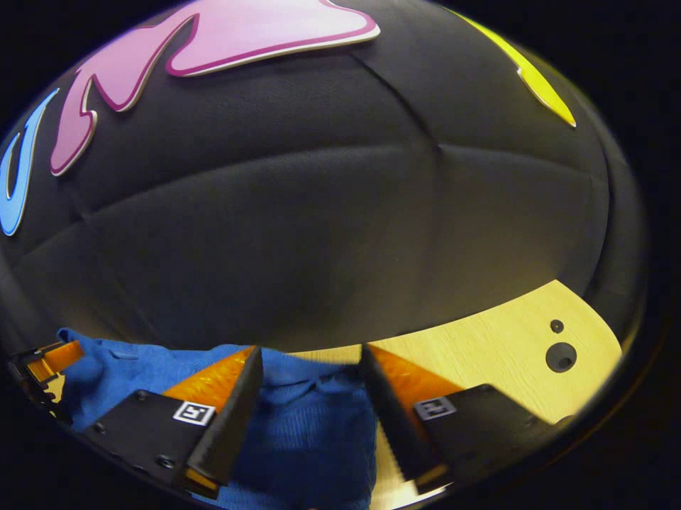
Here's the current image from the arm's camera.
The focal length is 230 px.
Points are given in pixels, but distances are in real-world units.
### Compute the norm of the vector from point column 386, row 141 to point column 352, row 166.
~29 millimetres.

### Find the depth of point column 386, row 141.
~124 millimetres.

### What's the z-distance of point column 394, row 325 from the camera?
~237 millimetres.

### Less than 60 millimetres between the lens and point column 352, row 166? True or false?
False.

### Tell me if point column 177, row 301 is beyond 90 millimetres from the camera. True or false?
True.

